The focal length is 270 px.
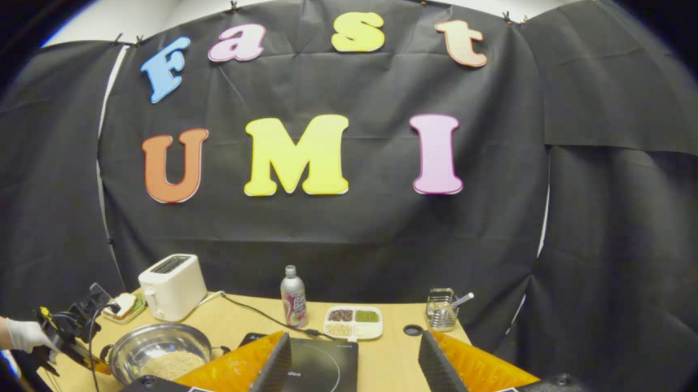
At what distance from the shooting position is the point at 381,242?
2.755ft

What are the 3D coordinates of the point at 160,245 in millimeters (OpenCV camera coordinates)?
(-781, 194, 870)

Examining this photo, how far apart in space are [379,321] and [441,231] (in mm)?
386

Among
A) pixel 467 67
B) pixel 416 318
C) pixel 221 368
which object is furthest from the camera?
pixel 467 67

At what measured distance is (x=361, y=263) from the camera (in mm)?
853

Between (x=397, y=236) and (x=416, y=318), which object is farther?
(x=397, y=236)

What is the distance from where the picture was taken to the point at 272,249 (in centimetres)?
86.2

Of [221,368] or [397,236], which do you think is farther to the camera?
[397,236]

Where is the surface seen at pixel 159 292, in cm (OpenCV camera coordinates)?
(-53.4, 27.6, 54.4)

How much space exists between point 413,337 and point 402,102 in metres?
0.787

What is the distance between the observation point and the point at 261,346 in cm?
11.1

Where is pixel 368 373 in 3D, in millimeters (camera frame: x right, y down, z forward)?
(41, 417, 432)

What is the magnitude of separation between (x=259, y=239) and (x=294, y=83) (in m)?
0.626

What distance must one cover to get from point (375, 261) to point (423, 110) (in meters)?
0.592

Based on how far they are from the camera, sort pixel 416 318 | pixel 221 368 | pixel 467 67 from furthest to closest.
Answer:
pixel 467 67
pixel 416 318
pixel 221 368

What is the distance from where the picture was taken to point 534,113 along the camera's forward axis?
2.384ft

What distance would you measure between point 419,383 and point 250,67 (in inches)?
46.41

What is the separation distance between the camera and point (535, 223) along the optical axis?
30.09 inches

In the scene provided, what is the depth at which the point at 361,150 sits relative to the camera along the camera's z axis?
2.700ft

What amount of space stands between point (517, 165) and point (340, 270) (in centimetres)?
73.7

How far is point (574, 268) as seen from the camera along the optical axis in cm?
57.6

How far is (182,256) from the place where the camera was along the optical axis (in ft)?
2.444

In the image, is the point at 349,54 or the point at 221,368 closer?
the point at 221,368
